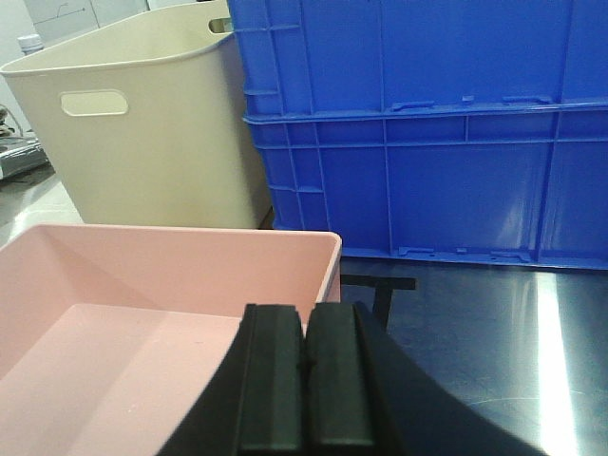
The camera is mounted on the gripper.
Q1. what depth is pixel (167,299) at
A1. roughly 478 mm

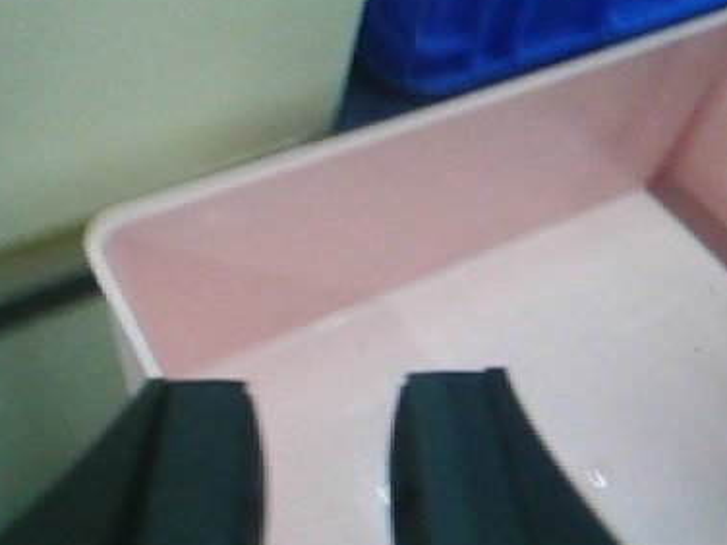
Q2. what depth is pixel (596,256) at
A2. roughly 462 mm

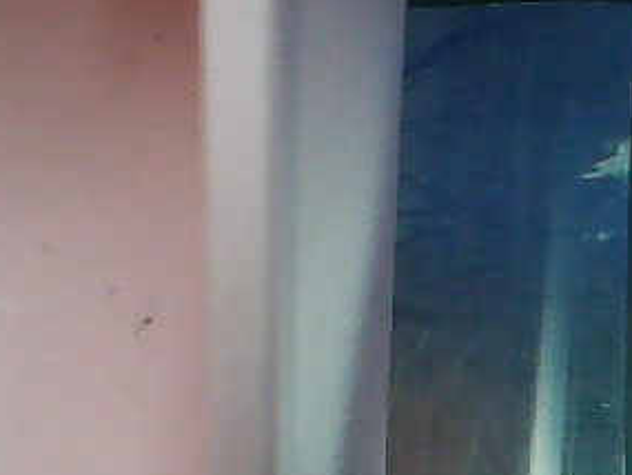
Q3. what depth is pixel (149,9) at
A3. roughly 206 mm

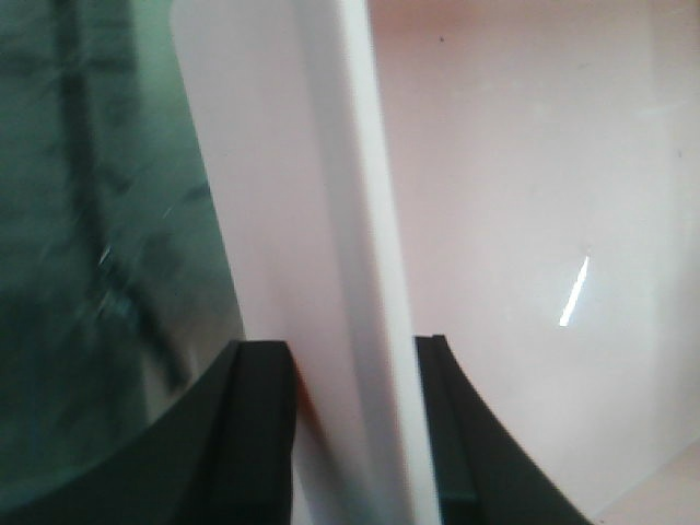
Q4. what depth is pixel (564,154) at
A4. roughly 236 mm

